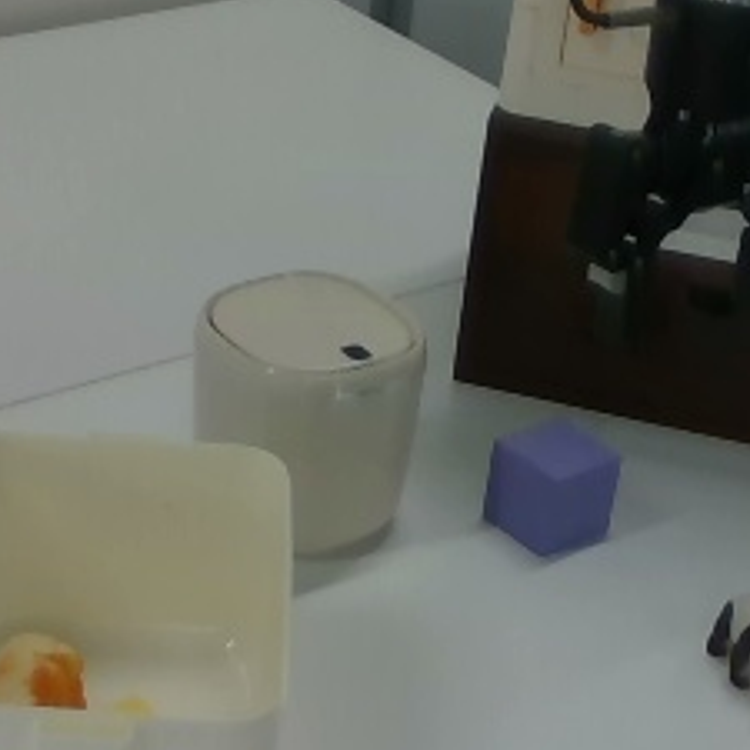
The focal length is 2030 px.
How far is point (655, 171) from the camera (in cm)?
94.7
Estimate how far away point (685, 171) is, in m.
0.935
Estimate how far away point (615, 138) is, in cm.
91.0
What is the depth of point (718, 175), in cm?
93.6
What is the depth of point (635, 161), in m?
0.912
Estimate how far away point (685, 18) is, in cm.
91.0
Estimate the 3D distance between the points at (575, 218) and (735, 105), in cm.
8.8
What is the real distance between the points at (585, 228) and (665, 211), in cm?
3.7
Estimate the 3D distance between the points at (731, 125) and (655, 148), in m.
0.041
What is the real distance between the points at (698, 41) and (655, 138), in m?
0.048
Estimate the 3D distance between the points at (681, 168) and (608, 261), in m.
0.055
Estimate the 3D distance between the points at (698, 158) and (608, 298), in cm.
7.6
